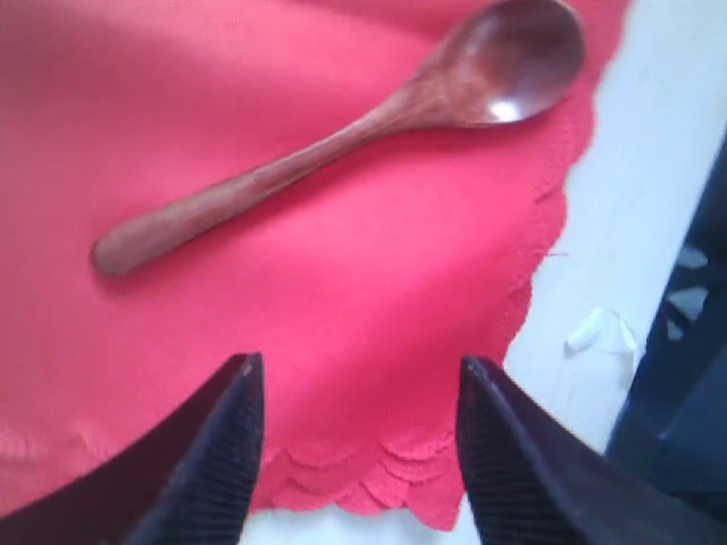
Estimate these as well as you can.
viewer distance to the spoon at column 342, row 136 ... 0.20 m
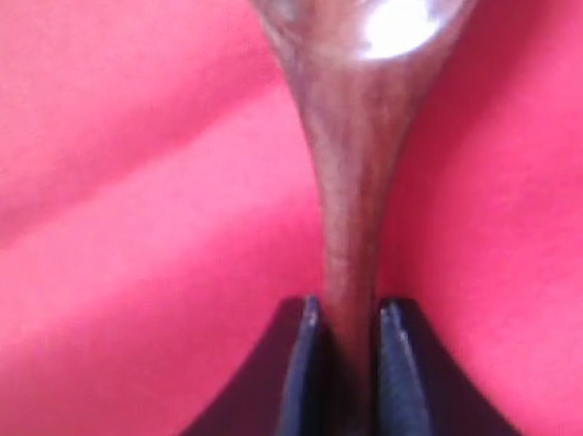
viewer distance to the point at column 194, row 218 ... 0.13 m
